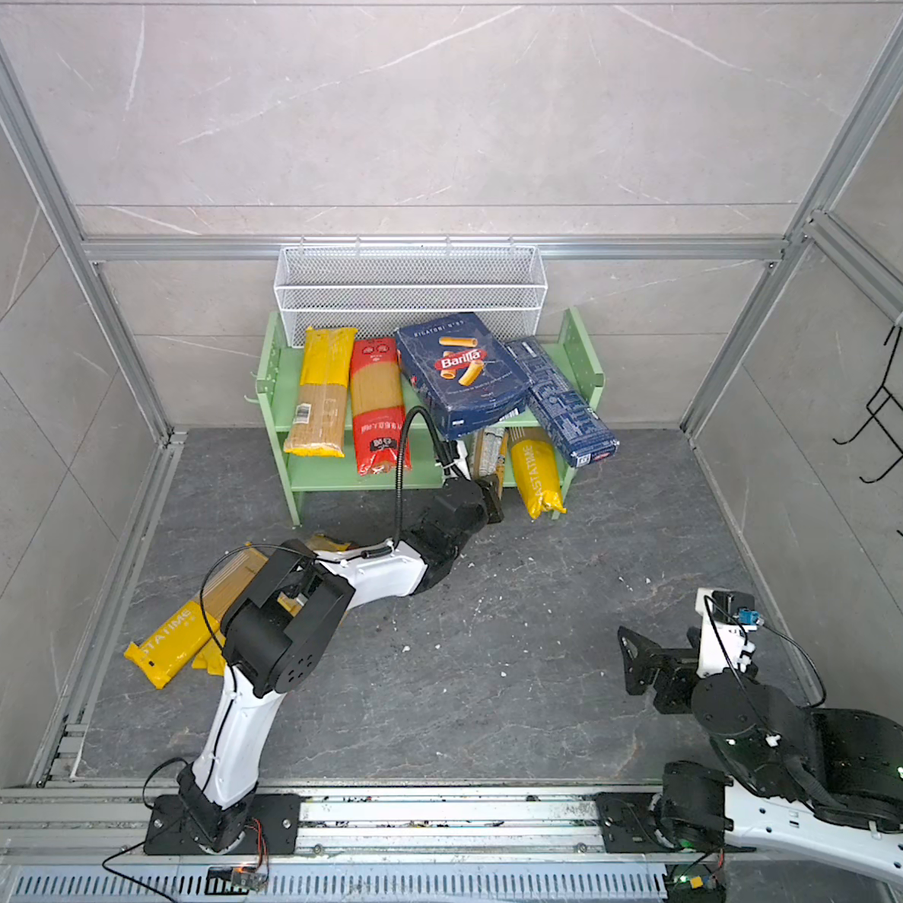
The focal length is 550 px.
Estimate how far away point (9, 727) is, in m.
0.775
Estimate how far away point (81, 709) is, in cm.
87.4
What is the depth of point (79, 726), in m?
0.852
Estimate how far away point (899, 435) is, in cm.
76.9
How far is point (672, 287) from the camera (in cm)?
100.9
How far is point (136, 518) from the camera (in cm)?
113.7
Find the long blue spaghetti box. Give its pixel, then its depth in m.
(583, 440), 0.782 m
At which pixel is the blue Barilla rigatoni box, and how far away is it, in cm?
(472, 379), 83.4 cm
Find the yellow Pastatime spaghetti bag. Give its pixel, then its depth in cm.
(535, 466), 94.2 cm
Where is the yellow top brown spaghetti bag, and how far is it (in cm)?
(321, 413), 82.6 cm
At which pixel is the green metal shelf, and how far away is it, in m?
(586, 370), 0.823 m
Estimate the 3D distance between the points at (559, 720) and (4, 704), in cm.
80.4
